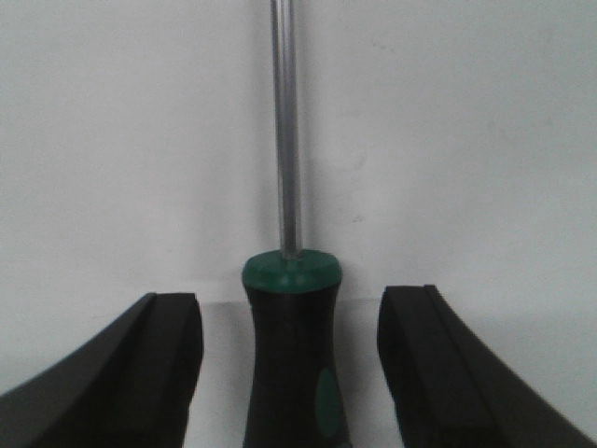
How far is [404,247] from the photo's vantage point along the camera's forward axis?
130 mm

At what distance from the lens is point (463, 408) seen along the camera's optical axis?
0.070 m

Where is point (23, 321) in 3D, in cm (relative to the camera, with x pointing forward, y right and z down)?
(14.2, -8.2, 3.6)

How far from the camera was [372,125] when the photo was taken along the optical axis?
0.414 ft

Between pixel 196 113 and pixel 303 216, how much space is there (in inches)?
1.67

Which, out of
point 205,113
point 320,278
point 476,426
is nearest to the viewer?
point 476,426

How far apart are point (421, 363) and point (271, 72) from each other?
91mm

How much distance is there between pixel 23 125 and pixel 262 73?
0.073m

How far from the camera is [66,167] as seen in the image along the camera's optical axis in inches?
5.38

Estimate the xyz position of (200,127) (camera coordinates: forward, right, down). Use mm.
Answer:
(131, -26, -21)

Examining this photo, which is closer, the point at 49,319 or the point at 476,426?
the point at 476,426

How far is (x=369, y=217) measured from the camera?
13.0 cm

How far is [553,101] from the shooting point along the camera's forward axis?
124mm

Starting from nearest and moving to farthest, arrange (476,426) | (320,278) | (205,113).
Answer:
(476,426) → (320,278) → (205,113)

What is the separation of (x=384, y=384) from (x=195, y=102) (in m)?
0.098

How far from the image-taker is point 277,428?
0.342 feet

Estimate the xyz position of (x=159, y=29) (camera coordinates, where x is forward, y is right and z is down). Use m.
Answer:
(0.125, -0.036, -0.047)

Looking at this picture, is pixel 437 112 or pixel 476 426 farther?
pixel 437 112

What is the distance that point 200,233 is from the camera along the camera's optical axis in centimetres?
13.5

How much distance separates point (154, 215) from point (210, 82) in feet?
0.143

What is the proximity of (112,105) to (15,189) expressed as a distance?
0.127ft

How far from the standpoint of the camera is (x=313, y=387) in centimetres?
10.6

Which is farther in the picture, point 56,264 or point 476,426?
point 56,264
